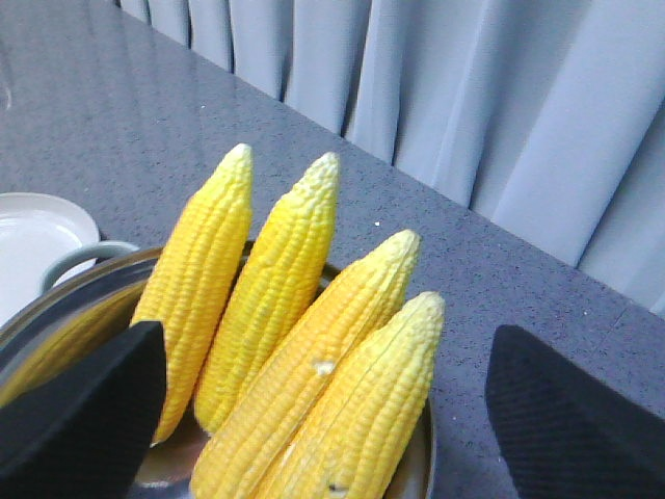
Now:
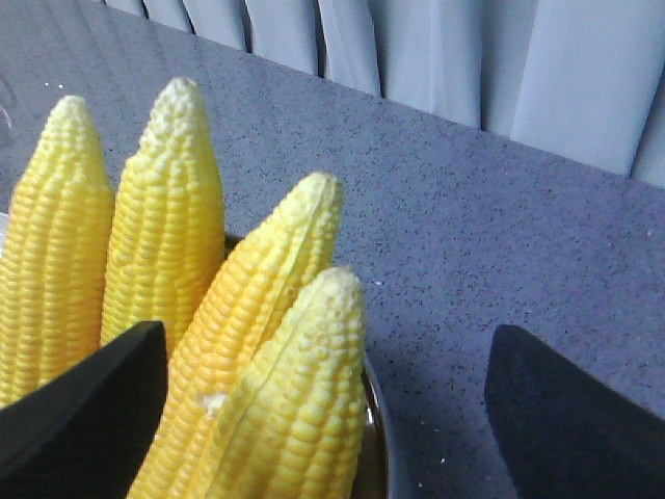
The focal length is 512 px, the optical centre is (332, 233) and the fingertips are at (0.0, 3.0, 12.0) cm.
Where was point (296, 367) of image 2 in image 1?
[405, 345]
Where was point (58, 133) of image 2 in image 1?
[234, 169]
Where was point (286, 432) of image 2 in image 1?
[395, 381]
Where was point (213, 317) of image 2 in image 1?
[330, 311]
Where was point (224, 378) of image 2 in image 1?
[333, 352]
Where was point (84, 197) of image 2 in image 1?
[241, 215]
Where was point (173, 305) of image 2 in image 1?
[291, 300]
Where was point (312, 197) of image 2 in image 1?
[405, 245]
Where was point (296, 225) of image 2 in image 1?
[393, 261]
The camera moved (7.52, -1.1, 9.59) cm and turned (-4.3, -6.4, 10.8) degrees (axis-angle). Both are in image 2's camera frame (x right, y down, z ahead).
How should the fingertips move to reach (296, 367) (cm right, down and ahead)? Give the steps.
Match in image 1: (405, 345)
Lens distortion: small
Without the rotation = (405, 345) rotated by (4.3, 6.4, -10.8) degrees = (479, 287)
Shift in x = 479 - 296 = 183 px
Pixels from centre = 479 - 332 = 147 px
Depth = (focal length × move right - pixels from centre × move ahead) / shift = (512 × 7.52 - 147 × 9.59) / 183 = (3850.24 - 1409.73) / 183 = 2440.51 / 183 = 13.3 cm
Right of the camera = (x - centre x) × depth / focal length = (296 - 332) × 13.3 / 512 = -0.9 cm
Down from the camera = (y - centre y) × depth / focal length = (367 - 233) × 13.3 / 512 = 3.5 cm
From the fingertips = (right, down, depth) - fingertips = (-0.9, 3.5, 13.3) - (0.0, 3.0, 12.0) = (-0.9, 0.5, 1.3) cm
Between the fingers? maybe
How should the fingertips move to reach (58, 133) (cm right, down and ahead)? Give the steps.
Match in image 1: (234, 169)
Lens distortion: small
Without the rotation = (234, 169) rotated by (4.3, 6.4, -10.8) degrees = (277, 145)
Shift in x = 277 - 58 = 219 px
Pixels from centre = 277 - 332 = -55 px
Depth = (focal length × move right - pixels from centre × move ahead) / shift = (512 × 7.52 - (-55) × 9.59) / 219 = (3850.24 - (-527.45)) / 219 = 4377.69 / 219 = 20.0 cm
Right of the camera = (x - centre x) × depth / focal length = (58 - 332) × 20.0 / 512 = -10.7 cm
Down from the camera = (y - centre y) × depth / focal length = (133 - 233) × 20.0 / 512 = -3.9 cm
From the fingertips = (right, down, depth) - fingertips = (-10.7, -3.9, 20.0) - (0.0, 3.0, 12.0) = (-10.7, -6.9, 8.0) cm
Between the fingers? no
